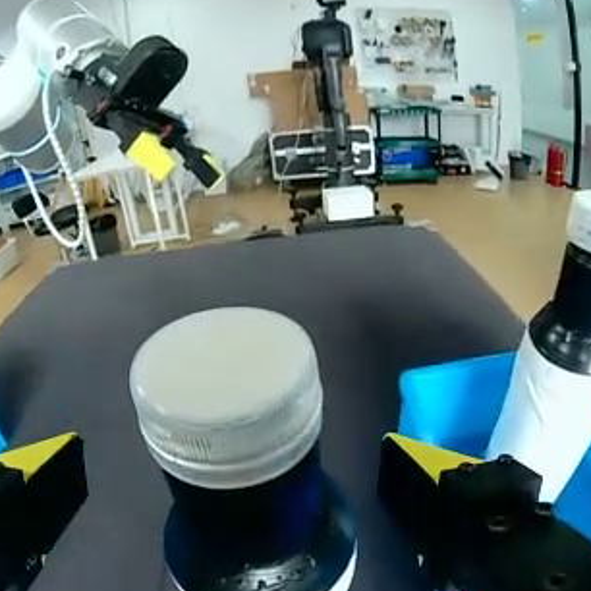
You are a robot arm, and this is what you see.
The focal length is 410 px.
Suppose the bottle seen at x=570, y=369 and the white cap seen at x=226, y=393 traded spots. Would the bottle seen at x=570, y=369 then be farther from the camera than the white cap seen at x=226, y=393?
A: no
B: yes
A: no
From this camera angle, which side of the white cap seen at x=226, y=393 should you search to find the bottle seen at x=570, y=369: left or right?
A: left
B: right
B: right
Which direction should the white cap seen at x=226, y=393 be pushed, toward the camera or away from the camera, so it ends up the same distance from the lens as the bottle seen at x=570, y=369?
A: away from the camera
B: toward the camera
A: away from the camera
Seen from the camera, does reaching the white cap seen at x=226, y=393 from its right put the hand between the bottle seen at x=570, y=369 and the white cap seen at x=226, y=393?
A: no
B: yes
B: yes
